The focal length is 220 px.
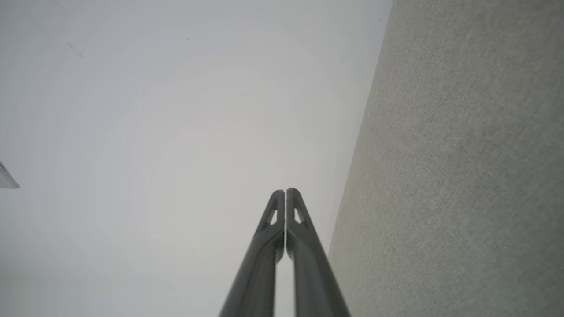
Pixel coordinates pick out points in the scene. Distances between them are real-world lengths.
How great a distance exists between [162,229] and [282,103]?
541 millimetres

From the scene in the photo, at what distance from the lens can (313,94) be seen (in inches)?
20.72

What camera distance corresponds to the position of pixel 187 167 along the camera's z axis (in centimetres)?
58.7

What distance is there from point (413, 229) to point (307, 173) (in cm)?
42.1

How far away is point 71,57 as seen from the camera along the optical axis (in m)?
0.443

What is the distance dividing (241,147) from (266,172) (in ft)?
0.336

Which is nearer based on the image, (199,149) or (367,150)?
(367,150)

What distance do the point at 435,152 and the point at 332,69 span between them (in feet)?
1.242

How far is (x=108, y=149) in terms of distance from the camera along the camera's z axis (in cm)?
54.6

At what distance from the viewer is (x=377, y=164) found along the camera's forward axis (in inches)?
11.53

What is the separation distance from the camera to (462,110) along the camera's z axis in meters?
0.155

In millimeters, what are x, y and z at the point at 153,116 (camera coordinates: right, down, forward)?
(-309, -101, 518)

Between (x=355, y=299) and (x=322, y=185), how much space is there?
0.330 metres

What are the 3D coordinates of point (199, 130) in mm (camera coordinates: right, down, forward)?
(-206, -70, 542)

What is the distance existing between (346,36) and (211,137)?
1.301ft

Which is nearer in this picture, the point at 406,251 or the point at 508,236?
the point at 508,236

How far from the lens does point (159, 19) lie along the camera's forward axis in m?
0.427

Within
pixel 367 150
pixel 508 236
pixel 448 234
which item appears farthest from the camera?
pixel 367 150

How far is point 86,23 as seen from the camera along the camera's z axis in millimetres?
416

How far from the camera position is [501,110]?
0.127m

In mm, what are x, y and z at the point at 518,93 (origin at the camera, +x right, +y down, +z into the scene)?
(135, -37, 117)

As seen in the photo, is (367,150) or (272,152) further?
(272,152)

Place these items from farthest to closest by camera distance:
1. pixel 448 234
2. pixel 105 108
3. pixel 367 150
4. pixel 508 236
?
pixel 105 108, pixel 367 150, pixel 448 234, pixel 508 236
